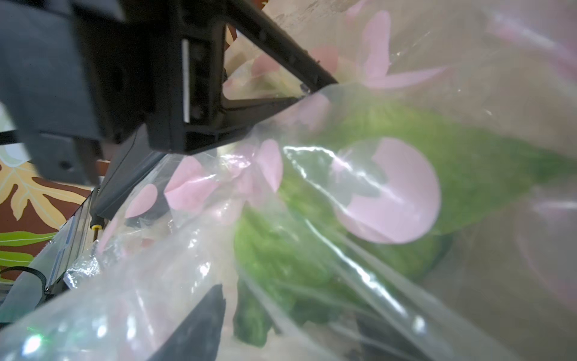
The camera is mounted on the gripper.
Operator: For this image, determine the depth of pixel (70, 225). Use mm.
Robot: About 461 mm
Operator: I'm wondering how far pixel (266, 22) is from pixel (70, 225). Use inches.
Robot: About 25.1 in
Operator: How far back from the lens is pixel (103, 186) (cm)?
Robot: About 25.1 cm
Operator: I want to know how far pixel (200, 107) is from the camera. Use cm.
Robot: About 8.8 cm
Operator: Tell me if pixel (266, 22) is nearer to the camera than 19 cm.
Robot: Yes
